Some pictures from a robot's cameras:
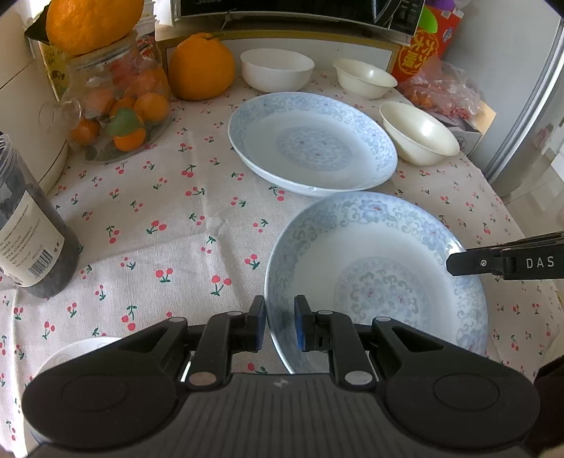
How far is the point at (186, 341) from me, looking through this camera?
Its depth is about 85 millimeters.
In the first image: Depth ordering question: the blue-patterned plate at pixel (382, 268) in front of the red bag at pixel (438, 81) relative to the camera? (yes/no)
yes
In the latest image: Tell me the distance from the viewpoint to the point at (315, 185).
The depth is 253 millimeters.
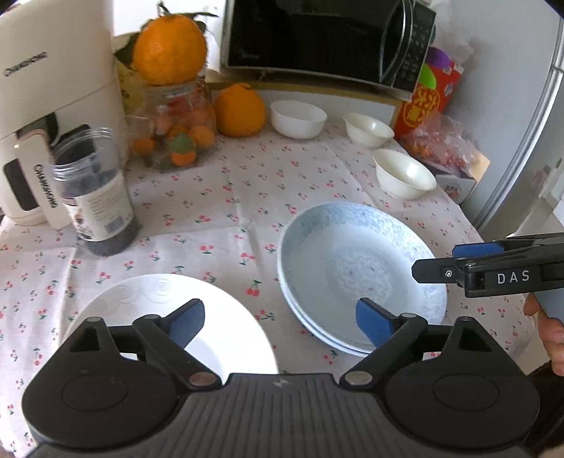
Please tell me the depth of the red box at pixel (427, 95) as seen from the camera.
About 709 millimeters.
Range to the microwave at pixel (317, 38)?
The microwave at pixel (317, 38) sits about 413 millimeters away.
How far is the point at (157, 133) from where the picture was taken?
Approximately 323 millimeters.
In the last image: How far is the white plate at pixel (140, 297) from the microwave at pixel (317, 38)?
It comes to 516 millimeters.
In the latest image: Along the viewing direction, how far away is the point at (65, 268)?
It's 220 millimeters away.
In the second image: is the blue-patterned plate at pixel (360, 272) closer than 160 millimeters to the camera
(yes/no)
no
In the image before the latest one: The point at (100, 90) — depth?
That's 192 millimeters.
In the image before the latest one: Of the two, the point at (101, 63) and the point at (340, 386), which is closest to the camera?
Going with the point at (340, 386).
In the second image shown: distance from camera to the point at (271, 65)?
431 millimeters from the camera.
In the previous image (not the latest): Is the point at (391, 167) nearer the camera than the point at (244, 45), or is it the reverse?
I'd say the point at (391, 167).
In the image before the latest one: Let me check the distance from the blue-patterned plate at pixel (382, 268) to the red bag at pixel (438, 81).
It comes to 649 millimeters.
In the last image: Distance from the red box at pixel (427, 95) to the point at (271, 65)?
roughly 597 millimeters
